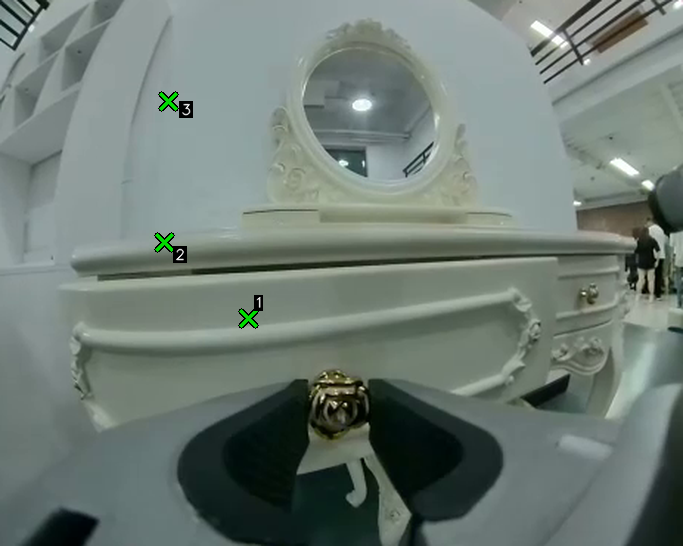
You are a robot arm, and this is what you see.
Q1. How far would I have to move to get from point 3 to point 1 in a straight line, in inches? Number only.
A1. 35.6

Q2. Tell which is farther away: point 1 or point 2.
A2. point 2

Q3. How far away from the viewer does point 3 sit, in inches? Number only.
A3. 20.4

